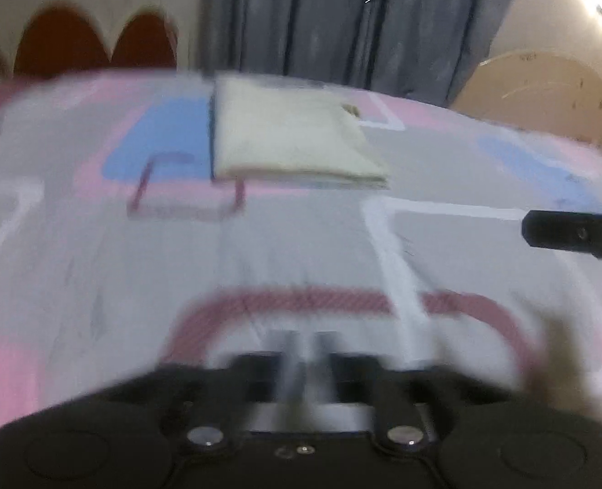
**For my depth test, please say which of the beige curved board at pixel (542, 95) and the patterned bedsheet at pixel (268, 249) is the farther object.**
the beige curved board

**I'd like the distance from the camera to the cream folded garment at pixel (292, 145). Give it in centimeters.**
34.7 centimeters

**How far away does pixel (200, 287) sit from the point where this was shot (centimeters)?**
22.8 centimeters

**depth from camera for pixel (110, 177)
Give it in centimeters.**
32.2 centimeters

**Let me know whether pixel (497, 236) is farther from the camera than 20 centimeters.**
yep

